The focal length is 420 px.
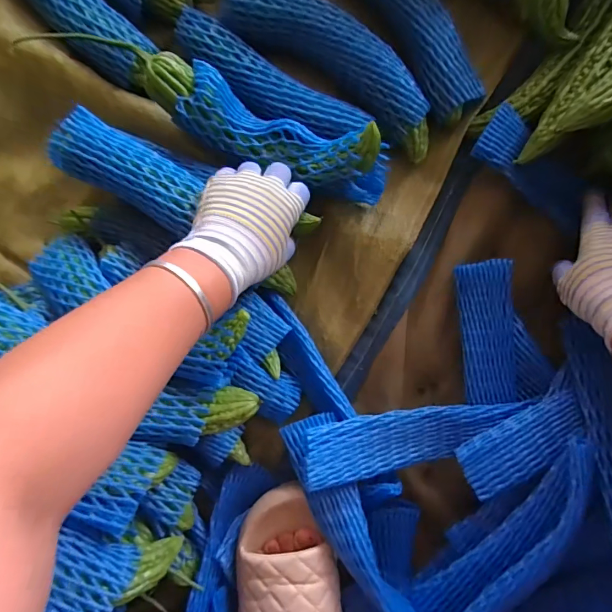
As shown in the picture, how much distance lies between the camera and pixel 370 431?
0.393 metres

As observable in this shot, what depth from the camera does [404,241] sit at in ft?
1.414

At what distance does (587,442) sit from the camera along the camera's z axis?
0.349 m

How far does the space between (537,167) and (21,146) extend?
1.838 ft

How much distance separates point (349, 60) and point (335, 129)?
0.069 m

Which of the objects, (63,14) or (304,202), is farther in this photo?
(63,14)

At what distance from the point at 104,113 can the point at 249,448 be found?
39.1cm

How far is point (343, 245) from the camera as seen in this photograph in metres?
0.440

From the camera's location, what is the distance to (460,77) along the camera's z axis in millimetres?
405

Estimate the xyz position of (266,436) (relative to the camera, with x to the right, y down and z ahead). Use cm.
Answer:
(-4.3, 14.3, 45.6)

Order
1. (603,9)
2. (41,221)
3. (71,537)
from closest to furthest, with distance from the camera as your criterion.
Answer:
(71,537) → (603,9) → (41,221)

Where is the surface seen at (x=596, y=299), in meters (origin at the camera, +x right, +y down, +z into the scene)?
(0.228, -0.005, 0.327)

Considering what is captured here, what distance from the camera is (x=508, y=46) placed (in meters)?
0.433

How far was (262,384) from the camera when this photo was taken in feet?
1.351

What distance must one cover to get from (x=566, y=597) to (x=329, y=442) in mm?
239

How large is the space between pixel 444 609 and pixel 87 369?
390mm

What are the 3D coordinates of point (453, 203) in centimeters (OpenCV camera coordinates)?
(15.8, -10.9, 44.4)

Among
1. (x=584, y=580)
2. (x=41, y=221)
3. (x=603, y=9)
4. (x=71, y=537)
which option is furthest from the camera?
(x=41, y=221)

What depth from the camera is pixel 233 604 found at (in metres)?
0.427

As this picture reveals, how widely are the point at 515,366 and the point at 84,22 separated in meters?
0.559

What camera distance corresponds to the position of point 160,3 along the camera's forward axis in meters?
0.439

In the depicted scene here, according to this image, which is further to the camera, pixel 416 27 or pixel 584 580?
pixel 416 27

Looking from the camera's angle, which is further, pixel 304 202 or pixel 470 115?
pixel 470 115
